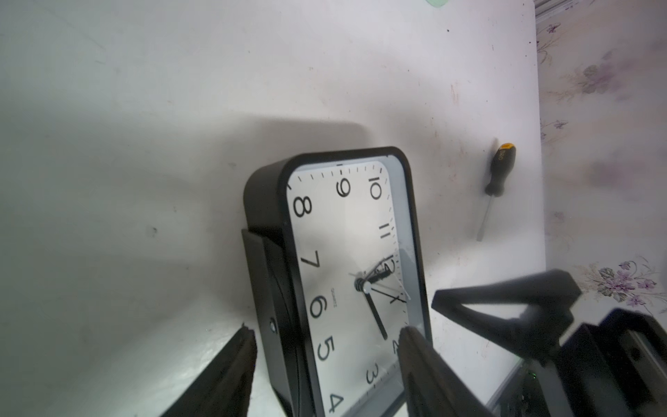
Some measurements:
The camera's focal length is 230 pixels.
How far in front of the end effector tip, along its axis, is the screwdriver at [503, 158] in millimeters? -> 268mm
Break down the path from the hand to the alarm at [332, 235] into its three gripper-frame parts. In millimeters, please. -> right 1mm; up 15mm; forward 47mm
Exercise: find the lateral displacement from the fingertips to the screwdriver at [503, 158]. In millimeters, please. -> right 253mm
